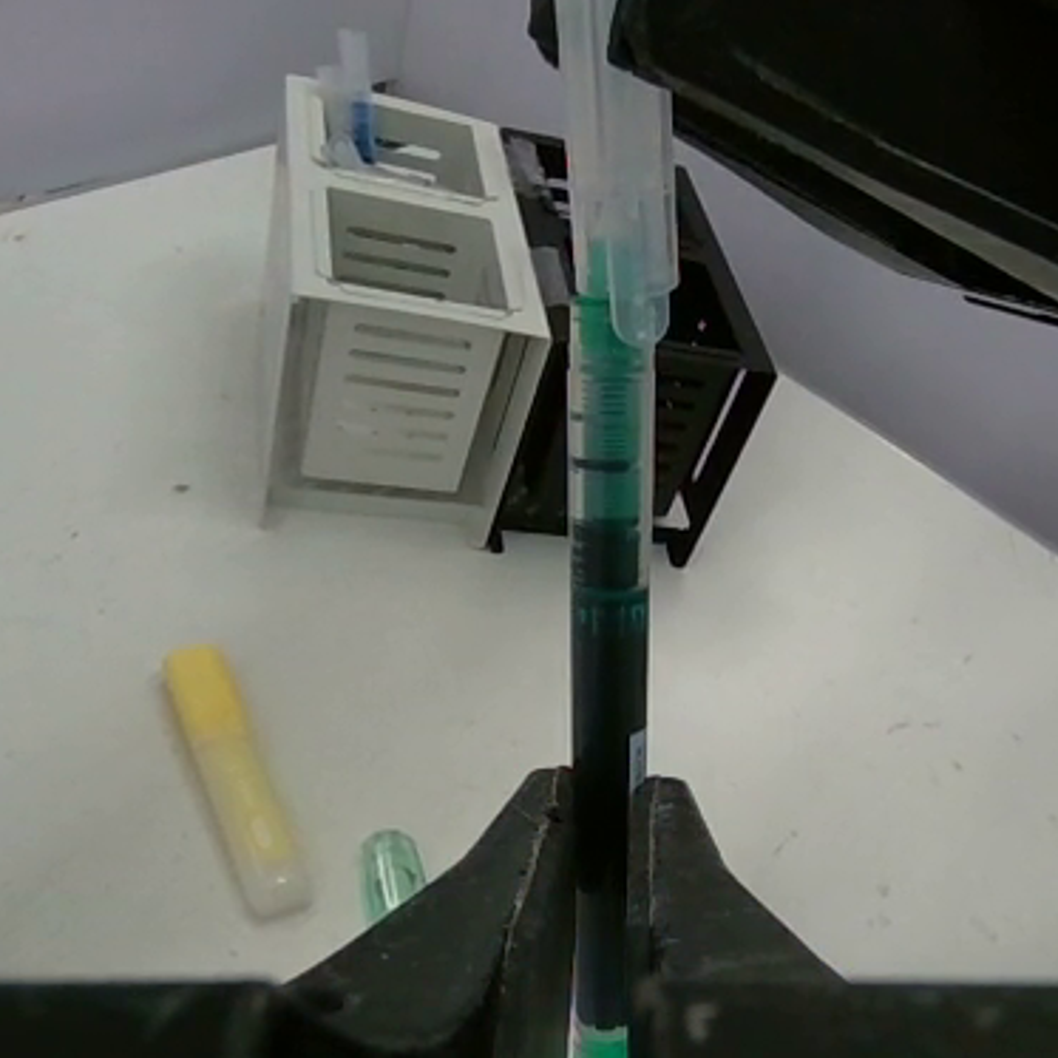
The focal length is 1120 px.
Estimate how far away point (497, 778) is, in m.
0.479
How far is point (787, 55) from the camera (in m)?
0.107
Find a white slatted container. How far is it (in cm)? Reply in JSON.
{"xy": [404, 319], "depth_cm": 45.3}
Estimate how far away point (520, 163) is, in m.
0.560
